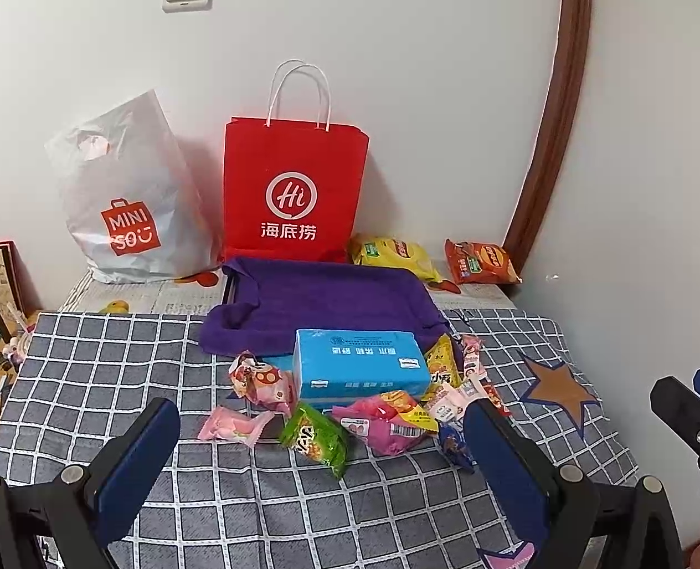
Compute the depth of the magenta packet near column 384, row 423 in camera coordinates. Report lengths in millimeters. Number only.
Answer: 316
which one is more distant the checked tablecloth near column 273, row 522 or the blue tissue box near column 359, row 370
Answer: blue tissue box
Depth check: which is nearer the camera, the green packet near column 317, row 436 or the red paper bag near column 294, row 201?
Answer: green packet
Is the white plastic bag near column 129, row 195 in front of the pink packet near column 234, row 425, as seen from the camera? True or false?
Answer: False
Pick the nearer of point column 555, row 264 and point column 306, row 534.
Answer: point column 306, row 534
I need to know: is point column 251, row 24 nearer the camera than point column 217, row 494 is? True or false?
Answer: False
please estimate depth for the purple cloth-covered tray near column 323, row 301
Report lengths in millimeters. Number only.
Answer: 566
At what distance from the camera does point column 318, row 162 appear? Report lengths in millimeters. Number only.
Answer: 523
